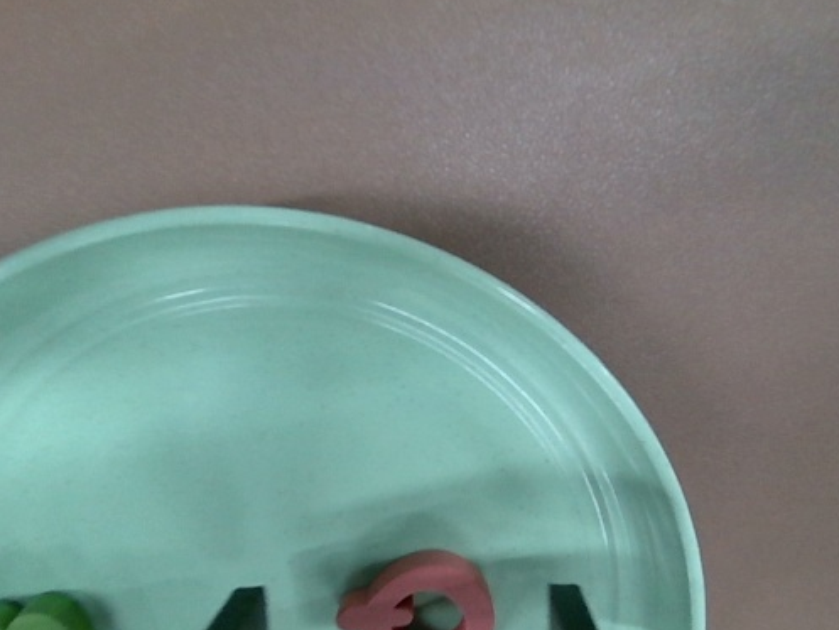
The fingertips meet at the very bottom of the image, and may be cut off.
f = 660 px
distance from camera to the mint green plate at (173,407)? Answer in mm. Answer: 152 mm
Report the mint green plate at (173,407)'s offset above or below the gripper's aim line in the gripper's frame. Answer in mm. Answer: Up 52 mm
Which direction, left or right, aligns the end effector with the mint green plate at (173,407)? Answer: Left
